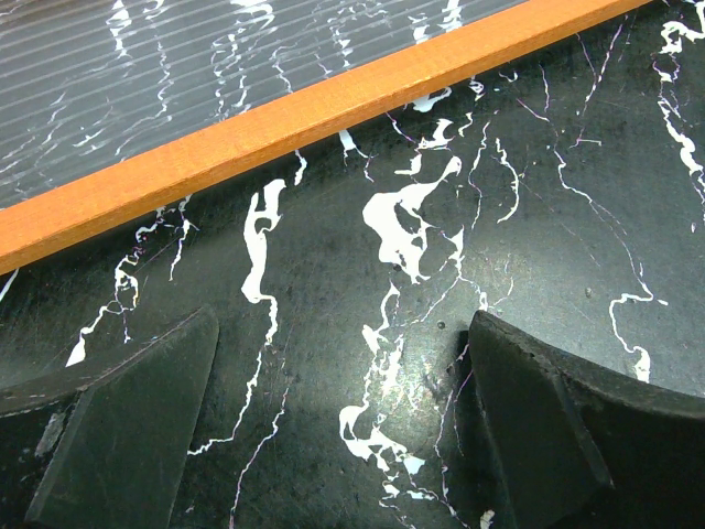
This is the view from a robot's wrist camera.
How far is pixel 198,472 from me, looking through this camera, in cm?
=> 13.8
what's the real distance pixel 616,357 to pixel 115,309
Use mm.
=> 181
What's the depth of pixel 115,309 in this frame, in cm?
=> 15.7
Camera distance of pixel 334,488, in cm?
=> 13.6
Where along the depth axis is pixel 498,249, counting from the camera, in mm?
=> 166
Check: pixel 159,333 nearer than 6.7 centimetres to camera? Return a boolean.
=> false
